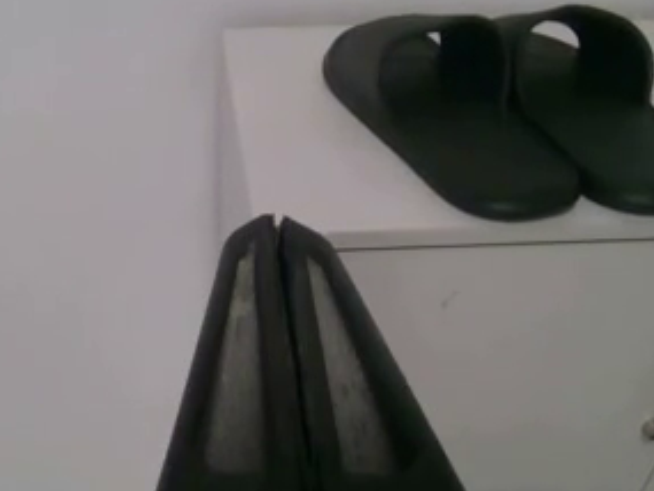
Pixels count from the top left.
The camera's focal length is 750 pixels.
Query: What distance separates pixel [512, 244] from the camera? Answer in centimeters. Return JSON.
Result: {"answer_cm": 39.0}
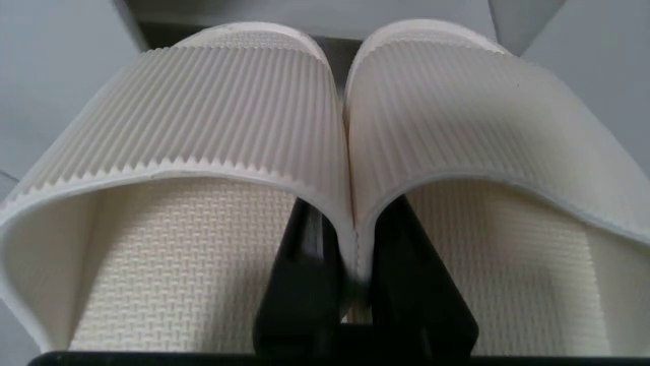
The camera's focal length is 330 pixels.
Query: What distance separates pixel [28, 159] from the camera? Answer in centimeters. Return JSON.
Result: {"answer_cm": 35.0}
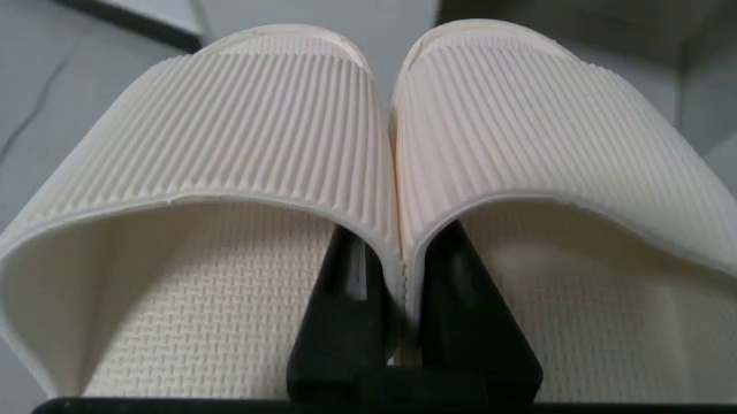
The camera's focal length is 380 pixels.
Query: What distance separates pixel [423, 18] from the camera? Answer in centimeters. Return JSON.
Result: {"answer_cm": 32.2}
